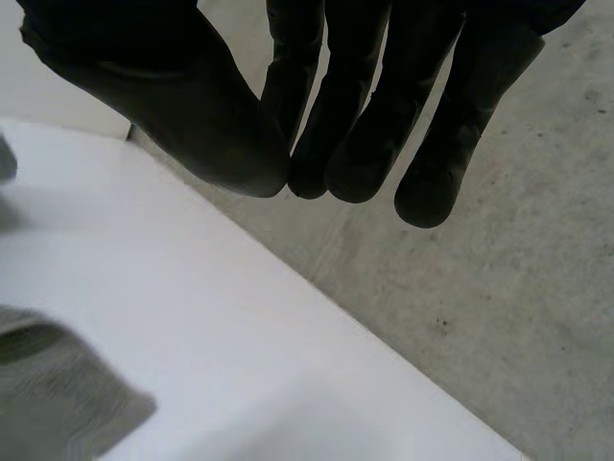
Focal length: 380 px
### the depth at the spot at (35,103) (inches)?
Its depth is about 27.6 inches.

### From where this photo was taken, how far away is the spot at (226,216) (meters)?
0.724 meters from the camera.

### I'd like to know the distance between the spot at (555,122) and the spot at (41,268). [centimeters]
Straight line: 59.7 centimeters.

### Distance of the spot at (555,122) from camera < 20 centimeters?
no

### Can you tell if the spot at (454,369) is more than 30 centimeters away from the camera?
yes

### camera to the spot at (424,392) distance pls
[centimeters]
Close to 48.7 centimeters.

